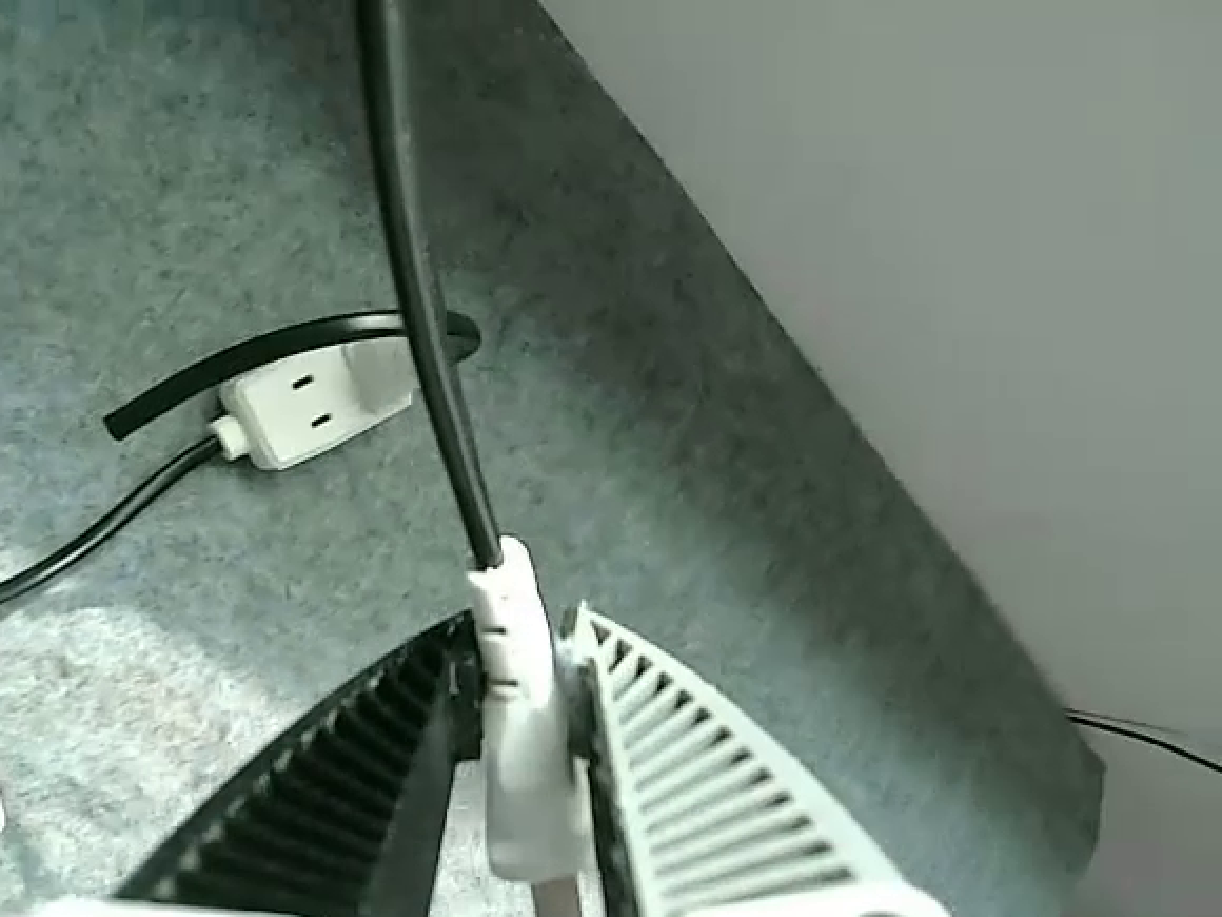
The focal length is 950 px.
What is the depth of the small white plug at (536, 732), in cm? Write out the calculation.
Physical span: about 1.1 cm
Edges: (486, 736), (568, 731)
Span in pixels = sqrt((568 - 486)^2 + (736 - 731)^2) = 82 px
Depth = focal length * physical span / span in pixels = 950 * 1.1 / 82 = 12.7 cm
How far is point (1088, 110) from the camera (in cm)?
27.9
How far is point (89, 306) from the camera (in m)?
0.254
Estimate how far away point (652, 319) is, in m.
0.376
